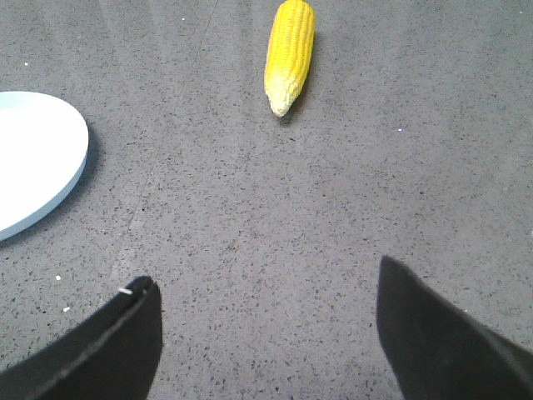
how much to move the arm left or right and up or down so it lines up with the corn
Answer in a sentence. For the TCP to aim directly at the corn, the required in-plane correction is 2.6 centimetres right and 7.8 centimetres up.
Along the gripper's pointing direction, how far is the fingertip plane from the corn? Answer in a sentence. Measured along the approach axis, the fingertips are short of the corn by 37.3 centimetres.
